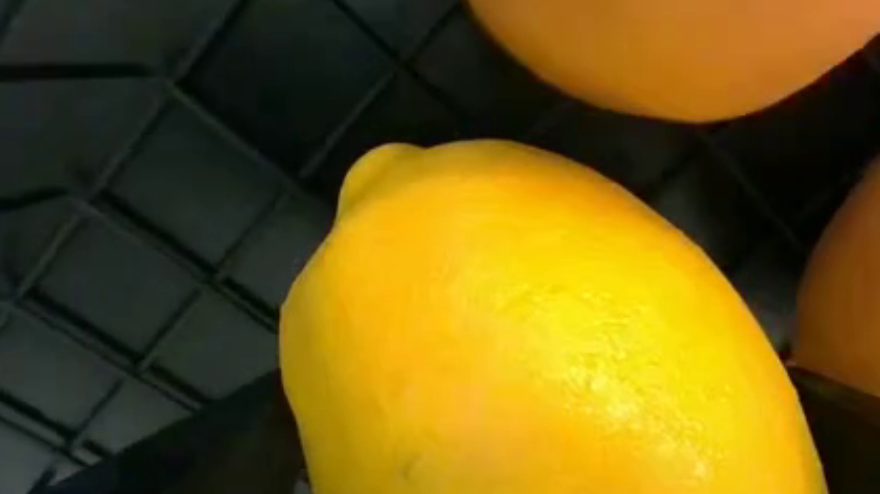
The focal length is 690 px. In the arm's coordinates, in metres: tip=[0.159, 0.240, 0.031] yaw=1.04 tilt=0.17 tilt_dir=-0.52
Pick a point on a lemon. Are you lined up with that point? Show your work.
Lemon: pixel (545, 419)
Going straight down, the gripper lands at: (565, 410)
Offset right in the image ~ -0.006 m
Offset up in the image ~ 0.022 m
Image right, in the arm's axes = (cos(yaw), sin(yaw)) = (cos(1.04), sin(1.04)) = (0.506, 0.862)
Image up, in the arm's axes = (-sin(yaw), cos(yaw)) = (-0.862, 0.506)
Move = offset right * image right + offset up * image up = -0.006 * (0.506, 0.862) + 0.022 * (-0.862, 0.506) = (-0.022, 0.006) m
Goal = tip + move = (0.159, 0.240) + (-0.022, 0.006) = (0.137, 0.246) m
Distance to move = sqrt((-0.022)**2 + 0.006**2) = 0.023 m
Lined up (within 0.02 m)? 0.023 >= 0.02, so no
